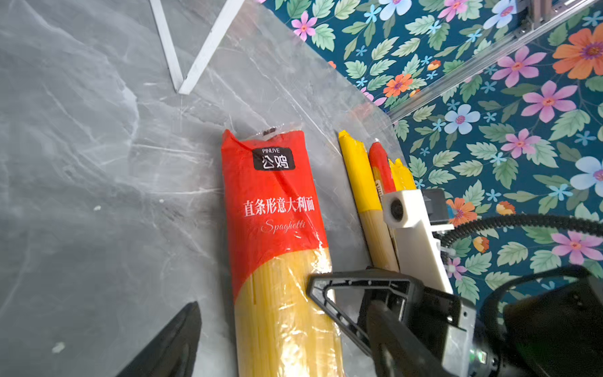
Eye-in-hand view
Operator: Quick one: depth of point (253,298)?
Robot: 157 mm
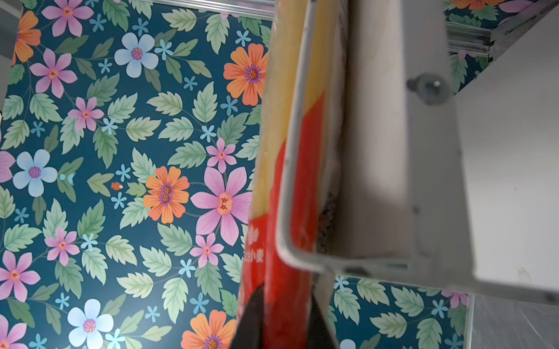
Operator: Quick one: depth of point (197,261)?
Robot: 556 mm
